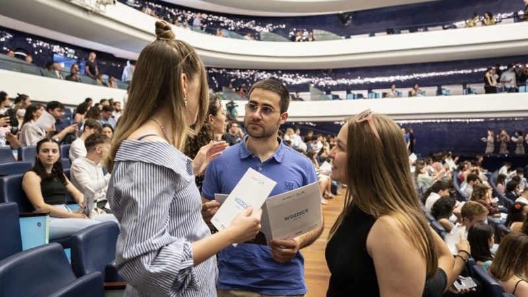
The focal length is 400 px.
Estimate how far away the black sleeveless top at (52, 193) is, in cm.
342.2
